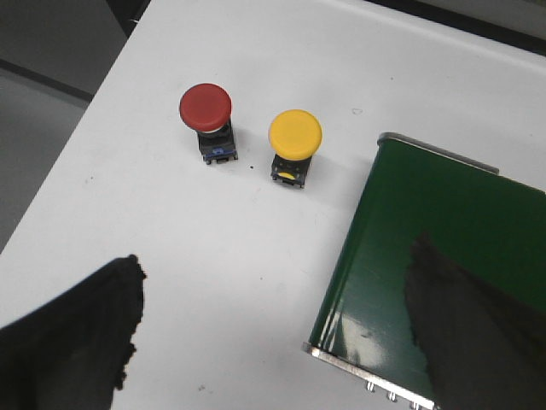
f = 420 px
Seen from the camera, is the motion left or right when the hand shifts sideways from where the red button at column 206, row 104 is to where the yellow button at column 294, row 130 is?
right
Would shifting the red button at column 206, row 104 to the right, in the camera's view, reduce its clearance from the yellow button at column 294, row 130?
yes
